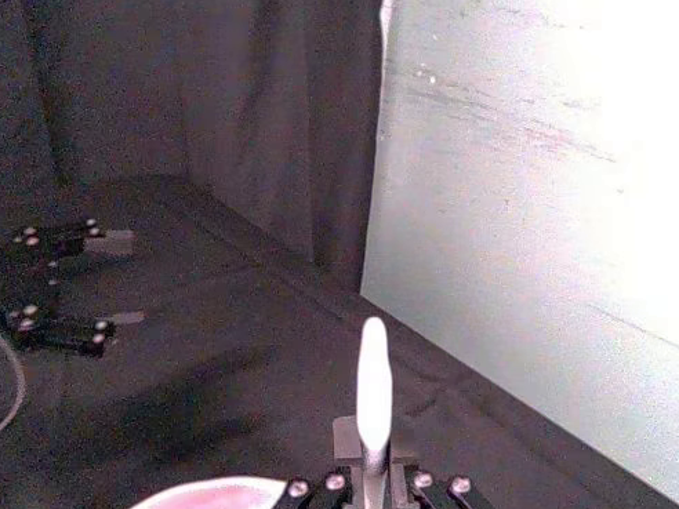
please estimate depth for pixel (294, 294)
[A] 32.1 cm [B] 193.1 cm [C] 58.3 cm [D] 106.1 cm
C
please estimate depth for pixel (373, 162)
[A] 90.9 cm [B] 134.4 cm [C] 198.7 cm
A
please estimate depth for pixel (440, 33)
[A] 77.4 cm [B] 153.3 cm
A
